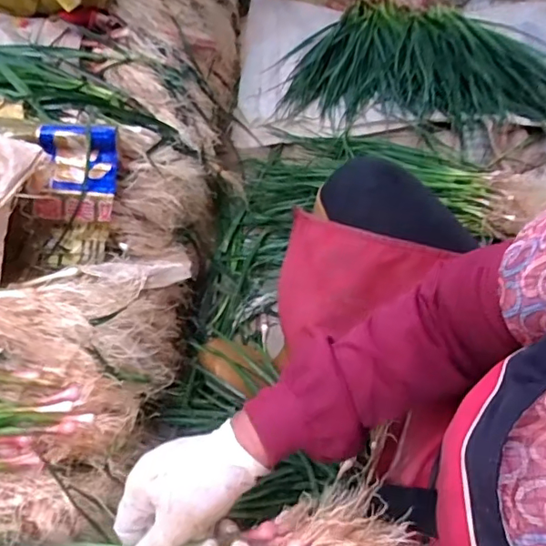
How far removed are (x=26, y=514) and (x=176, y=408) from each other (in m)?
0.230

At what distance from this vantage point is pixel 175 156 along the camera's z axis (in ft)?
2.719

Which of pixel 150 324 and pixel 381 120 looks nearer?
pixel 150 324

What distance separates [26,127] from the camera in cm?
72.1

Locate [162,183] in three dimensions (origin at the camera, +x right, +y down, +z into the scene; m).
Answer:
(-0.163, -0.133, 0.796)

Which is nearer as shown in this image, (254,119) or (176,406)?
(176,406)

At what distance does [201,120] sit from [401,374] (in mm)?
706

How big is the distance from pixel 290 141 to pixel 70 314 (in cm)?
74.6

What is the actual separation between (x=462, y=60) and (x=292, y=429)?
118.1cm

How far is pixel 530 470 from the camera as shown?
248 millimetres

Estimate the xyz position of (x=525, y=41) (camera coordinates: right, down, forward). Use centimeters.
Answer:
(71.3, -65.4, 143.8)

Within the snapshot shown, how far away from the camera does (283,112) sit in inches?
50.22

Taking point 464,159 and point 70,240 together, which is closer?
point 70,240

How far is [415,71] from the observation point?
4.360ft

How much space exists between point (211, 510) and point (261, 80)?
1.130 metres

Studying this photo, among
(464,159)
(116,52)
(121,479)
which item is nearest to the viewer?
(121,479)

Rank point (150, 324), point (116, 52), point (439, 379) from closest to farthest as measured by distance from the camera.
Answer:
point (439, 379) → point (150, 324) → point (116, 52)

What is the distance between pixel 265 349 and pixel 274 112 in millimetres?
633

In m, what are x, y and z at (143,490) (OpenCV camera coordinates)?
(-0.097, 0.164, 0.410)

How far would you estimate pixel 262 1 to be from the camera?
152.7 centimetres

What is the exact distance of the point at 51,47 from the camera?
892 millimetres

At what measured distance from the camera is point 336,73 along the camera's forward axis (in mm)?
1358

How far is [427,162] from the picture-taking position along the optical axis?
1097mm
